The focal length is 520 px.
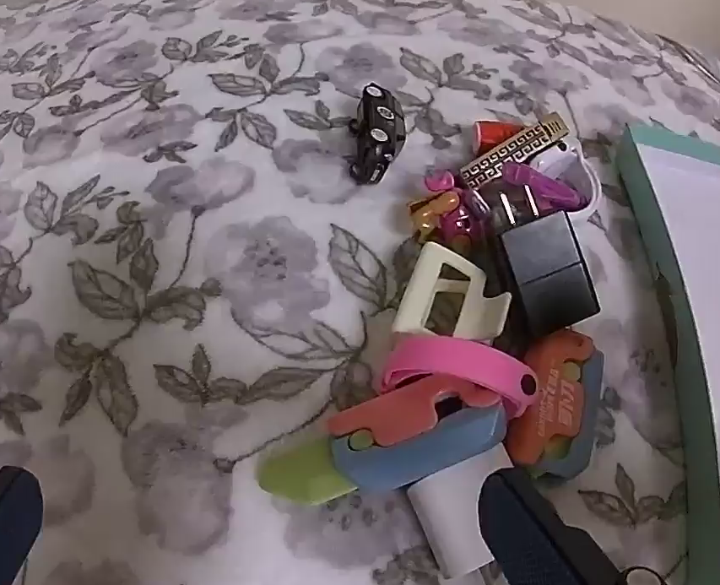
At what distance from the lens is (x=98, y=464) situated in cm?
20.5

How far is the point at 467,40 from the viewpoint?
15.82 inches

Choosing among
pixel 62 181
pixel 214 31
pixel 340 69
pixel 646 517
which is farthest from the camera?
pixel 214 31

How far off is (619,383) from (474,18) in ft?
1.14

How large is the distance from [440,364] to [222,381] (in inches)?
4.05

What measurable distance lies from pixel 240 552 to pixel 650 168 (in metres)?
0.35

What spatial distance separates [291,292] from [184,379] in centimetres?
6.9

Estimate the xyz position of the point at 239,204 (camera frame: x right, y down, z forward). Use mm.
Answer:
(-69, -51, 292)

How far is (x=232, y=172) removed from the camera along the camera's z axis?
0.31 m

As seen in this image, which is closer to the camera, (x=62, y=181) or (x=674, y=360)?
(x=674, y=360)

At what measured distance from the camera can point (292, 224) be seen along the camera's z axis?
0.28 meters

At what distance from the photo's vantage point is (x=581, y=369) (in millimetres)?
222

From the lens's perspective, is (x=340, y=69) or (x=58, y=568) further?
(x=340, y=69)

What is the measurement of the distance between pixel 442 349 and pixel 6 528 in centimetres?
15.9

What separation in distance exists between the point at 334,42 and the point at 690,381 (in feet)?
1.15

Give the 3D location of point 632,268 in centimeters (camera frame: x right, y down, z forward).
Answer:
(16.3, -1.6, 27.8)

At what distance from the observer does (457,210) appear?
25.8 cm

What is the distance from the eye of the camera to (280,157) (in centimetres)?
31.5

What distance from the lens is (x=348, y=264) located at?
271mm

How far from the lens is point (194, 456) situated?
21.2 cm

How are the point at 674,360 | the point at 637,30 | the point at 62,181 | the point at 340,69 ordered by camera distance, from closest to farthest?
1. the point at 674,360
2. the point at 62,181
3. the point at 340,69
4. the point at 637,30

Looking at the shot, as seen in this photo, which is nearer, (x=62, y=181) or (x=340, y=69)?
(x=62, y=181)

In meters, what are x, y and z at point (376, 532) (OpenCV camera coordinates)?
(0.010, 0.098, 0.198)
